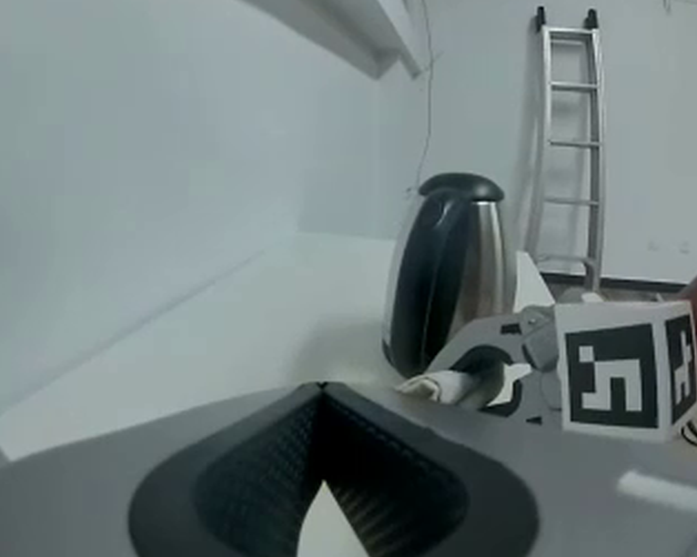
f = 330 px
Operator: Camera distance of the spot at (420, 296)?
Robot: 279 mm
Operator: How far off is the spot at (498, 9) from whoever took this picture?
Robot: 1673 mm
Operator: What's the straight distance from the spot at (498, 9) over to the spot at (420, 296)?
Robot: 2419 mm
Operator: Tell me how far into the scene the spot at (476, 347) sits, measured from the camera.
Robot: 254 mm
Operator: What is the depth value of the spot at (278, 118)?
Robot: 706 mm
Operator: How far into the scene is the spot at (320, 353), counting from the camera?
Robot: 416 mm
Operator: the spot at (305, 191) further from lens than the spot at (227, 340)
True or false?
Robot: true
